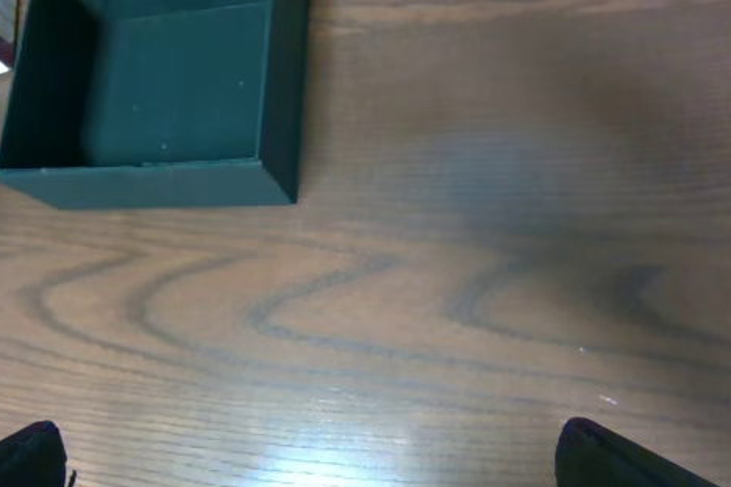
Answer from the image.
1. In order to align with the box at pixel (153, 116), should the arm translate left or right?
Left.
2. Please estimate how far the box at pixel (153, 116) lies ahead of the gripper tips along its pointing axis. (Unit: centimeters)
About 36.1 cm.
